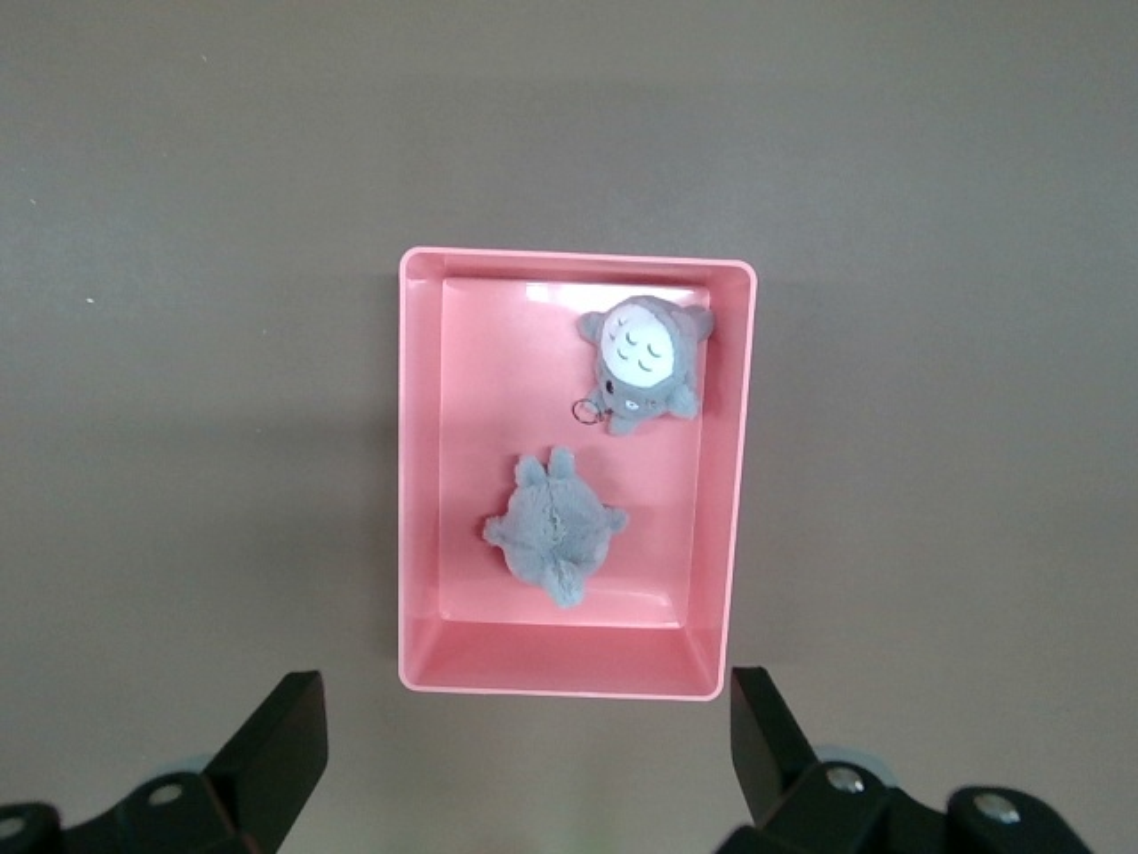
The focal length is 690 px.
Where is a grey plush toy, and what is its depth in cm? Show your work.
Pixel: (555, 532)
Opposite edges: (522, 579), (580, 479)
Apparent size = sqrt((580 - 522)**2 + (579 - 479)**2) = 116 px
Real size ~ 8.9 cm
Distance = focal length * real size / apparent size = 690 * 8.9 / 116 = 52.9 cm
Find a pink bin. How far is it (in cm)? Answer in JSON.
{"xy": [495, 363], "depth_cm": 56.9}
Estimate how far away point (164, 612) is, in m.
0.600
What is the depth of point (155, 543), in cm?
59.1
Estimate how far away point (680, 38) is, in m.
0.530
